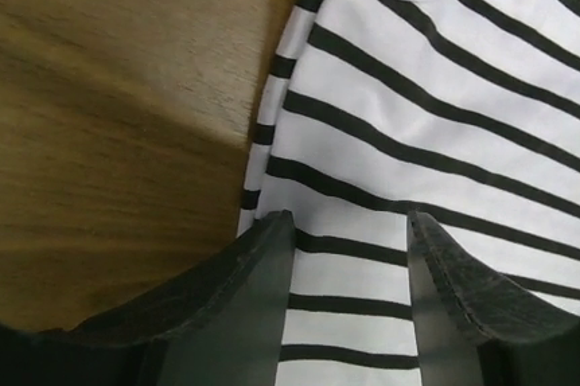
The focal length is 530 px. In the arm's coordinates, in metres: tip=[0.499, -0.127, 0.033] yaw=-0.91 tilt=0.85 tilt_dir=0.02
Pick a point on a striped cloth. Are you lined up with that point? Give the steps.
Striped cloth: pixel (522, 75)
Spot straight below the gripper: (325, 209)
Gap right in the image ≈ 0.082 m
Gap up in the image ≈ 0.037 m
Image right, in the arm's axes = (cos(yaw), sin(yaw)) = (cos(-0.91), sin(-0.91)) = (0.614, -0.790)
Image up, in the arm's axes = (-sin(yaw), cos(yaw)) = (0.790, 0.614)
Move = gap right × image right + gap up × image up = 0.082 × (0.614, -0.790) + 0.037 × (0.790, 0.614) = (0.080, -0.042) m
Goal = tip + move = (0.499, -0.127) + (0.080, -0.042) = (0.579, -0.169) m
Distance to move = √(0.080² + (-0.042)²) = 0.090 m
Lined up (within 0.02 m)? 0.090 ≥ 0.02, so no
